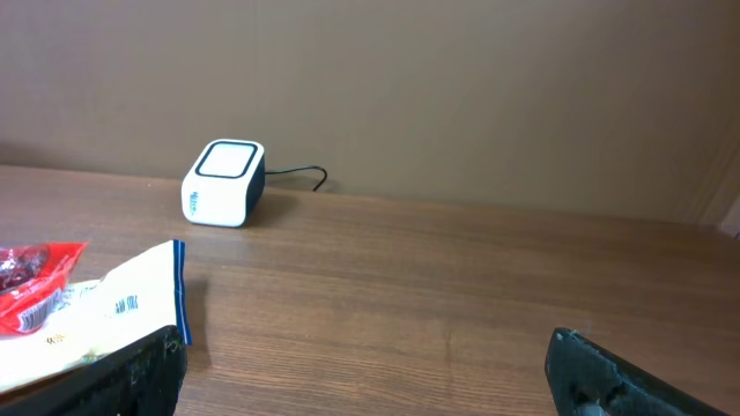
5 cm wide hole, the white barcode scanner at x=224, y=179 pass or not No.
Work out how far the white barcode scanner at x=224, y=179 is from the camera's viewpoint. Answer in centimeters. Approx. 50.0 cm.
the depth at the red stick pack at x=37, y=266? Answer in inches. Approx. 12.3 in.
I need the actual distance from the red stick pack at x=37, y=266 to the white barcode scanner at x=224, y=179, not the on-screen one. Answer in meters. Approx. 0.223 m.
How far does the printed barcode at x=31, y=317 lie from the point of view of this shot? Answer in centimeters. Approx. 27.7 cm.
